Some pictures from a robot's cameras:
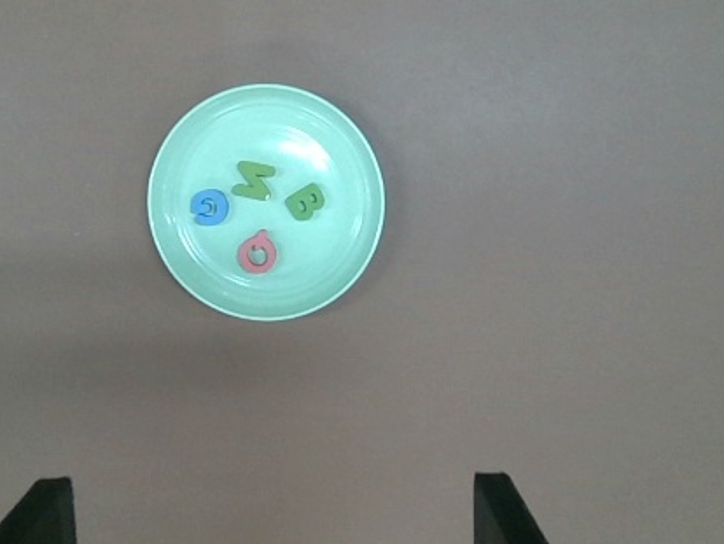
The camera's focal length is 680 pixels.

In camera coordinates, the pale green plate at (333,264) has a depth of 58.7 cm.
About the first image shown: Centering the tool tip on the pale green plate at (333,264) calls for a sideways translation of 2.7 cm to the right.
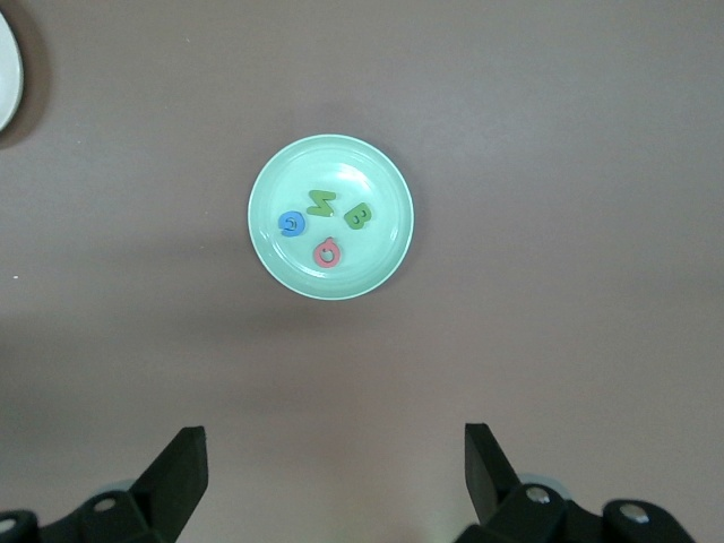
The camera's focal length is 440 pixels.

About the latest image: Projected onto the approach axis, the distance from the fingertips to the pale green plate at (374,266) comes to 39.3 cm.
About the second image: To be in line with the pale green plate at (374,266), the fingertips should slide 2.6 cm to the right.
